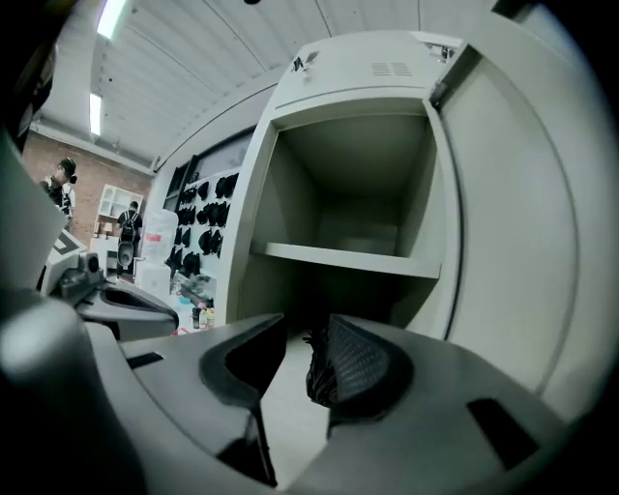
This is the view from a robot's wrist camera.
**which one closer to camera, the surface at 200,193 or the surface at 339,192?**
the surface at 339,192

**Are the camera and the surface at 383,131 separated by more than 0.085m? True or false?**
true

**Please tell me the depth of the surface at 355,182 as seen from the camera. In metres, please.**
around 0.399m

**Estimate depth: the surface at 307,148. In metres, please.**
around 0.278m

